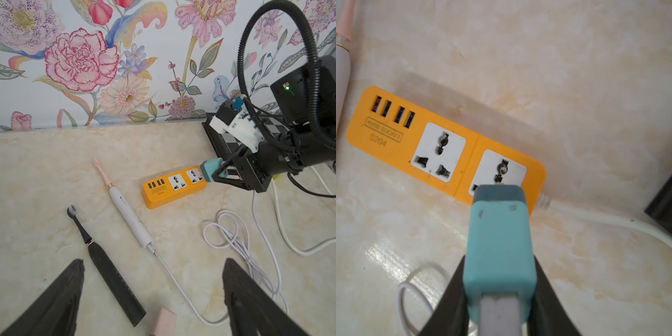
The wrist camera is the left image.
What move in the plane perpendicular to the gripper's axis makes the tool tip face the black toothbrush located at (112, 279) head-on?
=> 0.066 m left, then 0.200 m down
Estimate the distance from the camera to the black toothbrush located at (112, 279).
=> 0.299 m
to reach the white electric toothbrush located at (129, 216) do the jaws go right? Answer yes or no.
=> no
The white electric toothbrush located at (129, 216) is how far from the camera?
=> 0.370 m
